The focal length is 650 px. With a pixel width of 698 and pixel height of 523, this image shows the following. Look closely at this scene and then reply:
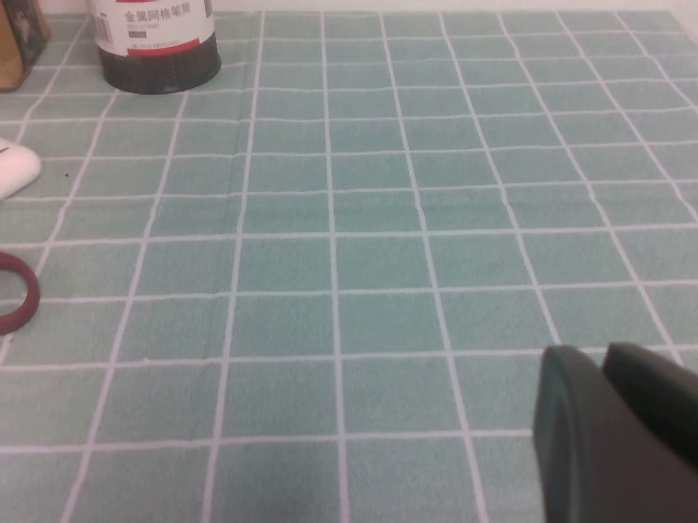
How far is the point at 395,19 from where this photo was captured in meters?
0.554

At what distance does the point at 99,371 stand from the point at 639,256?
26.8 centimetres

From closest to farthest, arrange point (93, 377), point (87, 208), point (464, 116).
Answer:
point (93, 377) < point (87, 208) < point (464, 116)

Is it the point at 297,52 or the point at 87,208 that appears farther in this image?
the point at 297,52

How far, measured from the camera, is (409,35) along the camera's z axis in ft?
1.744

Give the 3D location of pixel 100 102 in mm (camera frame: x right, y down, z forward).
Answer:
(-158, -110, 439)

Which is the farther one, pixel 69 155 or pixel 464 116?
pixel 464 116

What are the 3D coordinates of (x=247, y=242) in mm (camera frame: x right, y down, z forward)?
(-48, -14, 340)

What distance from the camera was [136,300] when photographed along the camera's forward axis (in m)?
0.307

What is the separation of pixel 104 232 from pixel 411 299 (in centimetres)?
16.3

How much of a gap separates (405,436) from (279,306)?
0.088 meters

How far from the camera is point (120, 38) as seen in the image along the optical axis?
42.6 centimetres

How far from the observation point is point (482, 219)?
36.1 centimetres

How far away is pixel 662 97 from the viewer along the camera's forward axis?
47.0 centimetres

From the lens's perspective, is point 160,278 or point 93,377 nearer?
point 93,377

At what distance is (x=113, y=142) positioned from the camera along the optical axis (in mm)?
404

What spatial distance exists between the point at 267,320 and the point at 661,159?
0.896 feet

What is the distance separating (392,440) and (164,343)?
0.108 meters

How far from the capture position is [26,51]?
1.498 feet

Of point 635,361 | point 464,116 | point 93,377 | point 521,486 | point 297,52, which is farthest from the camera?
point 297,52

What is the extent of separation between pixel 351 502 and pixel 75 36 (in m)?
0.432

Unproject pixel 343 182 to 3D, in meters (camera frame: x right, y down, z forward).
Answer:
(0.002, -0.051, 0.382)

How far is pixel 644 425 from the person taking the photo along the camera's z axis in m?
0.087
